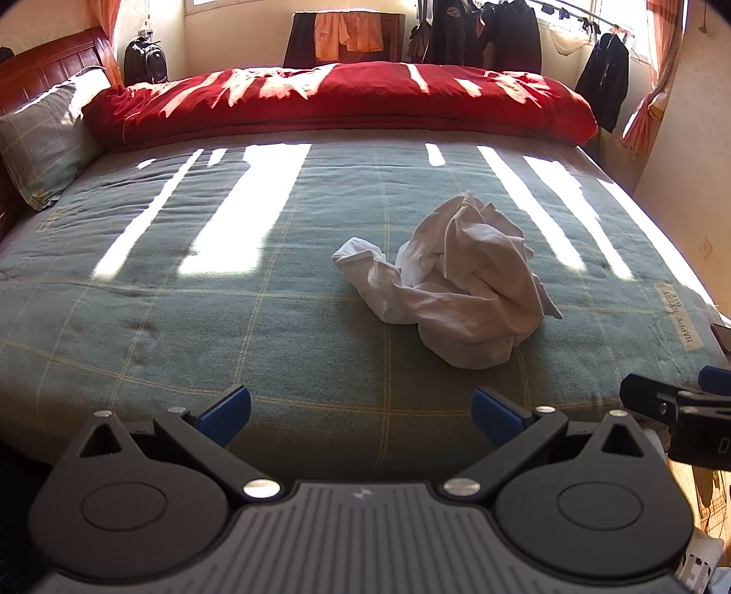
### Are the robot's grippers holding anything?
No, the grippers in view are empty.

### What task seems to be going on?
folding or tidying laundry

### How far away from the viewer does the green plaid bedspread seen at (182, 320) sit, in inches? Answer in JSON.
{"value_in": 15.5}

### Which is nearer in depth, the rolled red quilt seen at (338, 100) or the crumpled white garment seen at (462, 283)? Answer in JSON.
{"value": "crumpled white garment"}

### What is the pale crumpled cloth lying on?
the bed

